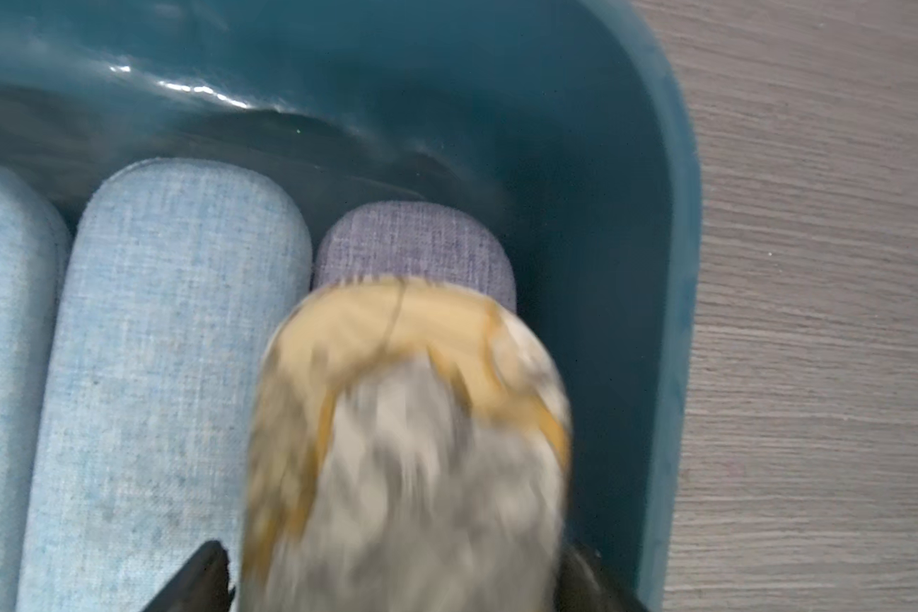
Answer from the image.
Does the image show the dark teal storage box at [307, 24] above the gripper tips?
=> yes
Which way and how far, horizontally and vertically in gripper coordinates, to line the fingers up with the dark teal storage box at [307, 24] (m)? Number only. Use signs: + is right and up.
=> (-0.024, 0.090)
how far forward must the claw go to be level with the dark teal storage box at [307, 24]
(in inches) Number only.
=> 2.6
